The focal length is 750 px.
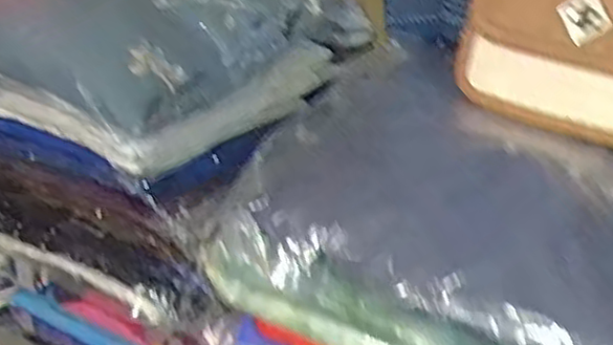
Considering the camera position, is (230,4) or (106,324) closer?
(230,4)

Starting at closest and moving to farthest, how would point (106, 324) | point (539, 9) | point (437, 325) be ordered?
point (437, 325) → point (539, 9) → point (106, 324)

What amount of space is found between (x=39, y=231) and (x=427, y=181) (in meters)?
0.36

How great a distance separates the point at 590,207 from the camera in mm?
529

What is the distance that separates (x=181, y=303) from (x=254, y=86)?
0.20 metres

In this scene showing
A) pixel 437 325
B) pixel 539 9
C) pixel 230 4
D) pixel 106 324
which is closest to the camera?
pixel 437 325

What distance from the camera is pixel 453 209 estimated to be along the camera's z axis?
539mm

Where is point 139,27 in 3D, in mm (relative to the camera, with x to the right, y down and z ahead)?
(-133, -116, 615)

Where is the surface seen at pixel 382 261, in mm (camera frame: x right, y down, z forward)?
(53, 62, 514)

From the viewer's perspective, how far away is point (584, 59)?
0.58 m

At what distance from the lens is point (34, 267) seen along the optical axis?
2.438 ft

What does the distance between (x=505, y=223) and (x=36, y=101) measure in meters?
0.38

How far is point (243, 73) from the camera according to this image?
688 millimetres

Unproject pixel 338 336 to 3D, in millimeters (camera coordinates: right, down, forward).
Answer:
(24, 123, 558)

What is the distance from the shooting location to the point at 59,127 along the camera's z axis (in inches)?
24.55

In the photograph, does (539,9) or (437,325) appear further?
(539,9)

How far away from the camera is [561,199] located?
1.750 ft

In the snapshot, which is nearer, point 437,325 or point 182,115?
point 437,325

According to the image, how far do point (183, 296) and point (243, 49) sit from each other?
0.22 meters

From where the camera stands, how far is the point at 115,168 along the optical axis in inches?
23.43

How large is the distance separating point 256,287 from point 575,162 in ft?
0.88

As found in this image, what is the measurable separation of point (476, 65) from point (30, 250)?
445 mm

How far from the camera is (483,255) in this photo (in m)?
0.51
